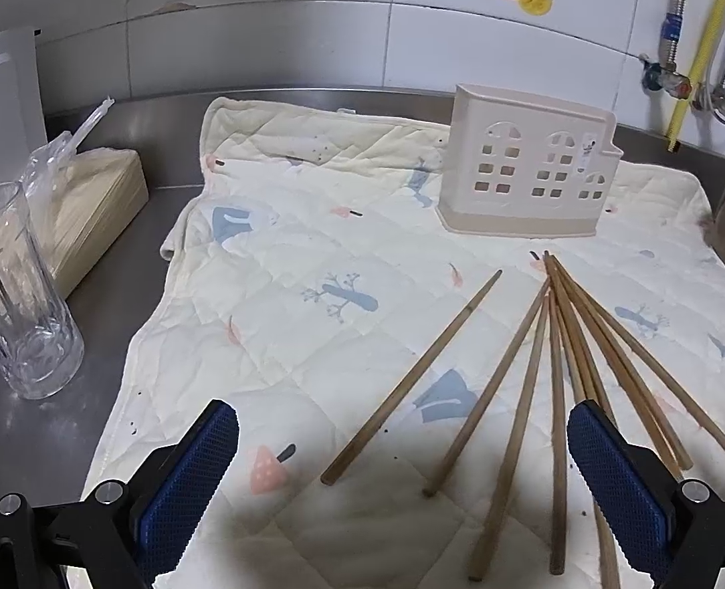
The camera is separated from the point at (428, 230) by 409 mm.
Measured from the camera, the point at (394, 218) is 420 mm away.
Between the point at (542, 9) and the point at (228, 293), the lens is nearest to the point at (228, 293).
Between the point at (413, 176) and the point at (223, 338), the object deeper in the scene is the point at (413, 176).
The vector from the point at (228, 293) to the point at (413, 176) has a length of 271 mm.
